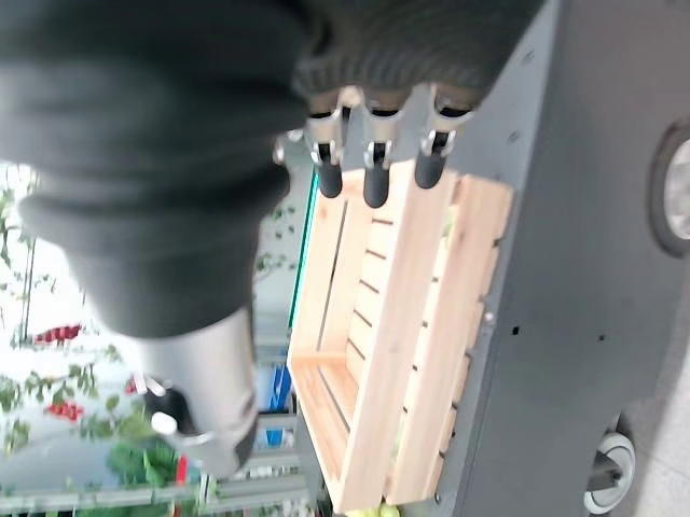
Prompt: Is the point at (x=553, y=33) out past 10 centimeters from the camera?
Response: yes

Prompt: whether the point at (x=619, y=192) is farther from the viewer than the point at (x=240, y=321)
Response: yes

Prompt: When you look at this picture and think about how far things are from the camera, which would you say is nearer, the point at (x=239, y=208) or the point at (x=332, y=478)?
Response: the point at (x=239, y=208)

